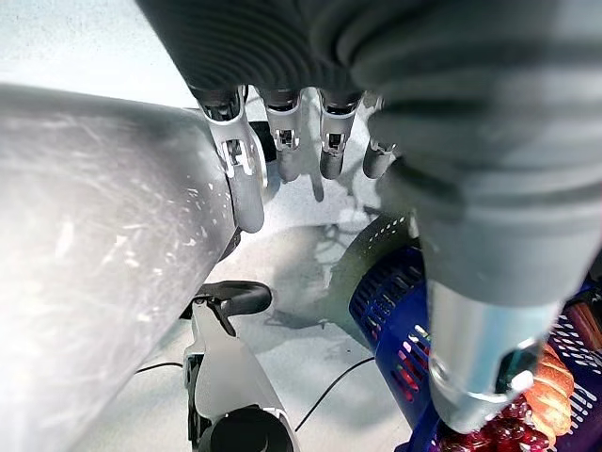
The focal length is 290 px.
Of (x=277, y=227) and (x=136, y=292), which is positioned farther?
(x=277, y=227)

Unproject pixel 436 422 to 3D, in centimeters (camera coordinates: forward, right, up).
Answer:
(36.0, 15.8, -21.5)

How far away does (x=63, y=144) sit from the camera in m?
0.077

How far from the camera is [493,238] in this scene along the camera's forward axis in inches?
2.81

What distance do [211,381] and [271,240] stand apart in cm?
32.4

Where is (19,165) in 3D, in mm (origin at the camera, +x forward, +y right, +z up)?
(68, -66, 19)

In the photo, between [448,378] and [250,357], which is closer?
[448,378]

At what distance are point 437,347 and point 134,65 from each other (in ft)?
1.909

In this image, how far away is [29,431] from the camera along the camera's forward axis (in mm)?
62

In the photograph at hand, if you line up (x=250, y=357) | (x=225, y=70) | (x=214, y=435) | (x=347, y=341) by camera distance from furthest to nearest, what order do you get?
(x=347, y=341), (x=250, y=357), (x=214, y=435), (x=225, y=70)

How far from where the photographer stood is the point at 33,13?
0.420 m

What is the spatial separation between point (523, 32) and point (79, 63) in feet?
2.027

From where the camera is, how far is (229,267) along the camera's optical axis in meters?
0.611

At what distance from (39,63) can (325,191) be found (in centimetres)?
50.4

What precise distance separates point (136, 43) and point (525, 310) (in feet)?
1.978

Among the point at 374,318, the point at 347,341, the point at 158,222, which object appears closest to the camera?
the point at 158,222

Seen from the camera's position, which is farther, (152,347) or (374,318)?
(374,318)

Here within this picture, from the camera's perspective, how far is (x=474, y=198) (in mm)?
64

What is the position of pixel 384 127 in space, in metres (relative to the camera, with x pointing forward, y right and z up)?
(0.061, 0.016, 0.024)

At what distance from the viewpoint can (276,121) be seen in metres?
0.122

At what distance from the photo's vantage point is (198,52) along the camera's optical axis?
0.197 feet

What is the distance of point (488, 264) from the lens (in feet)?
0.262
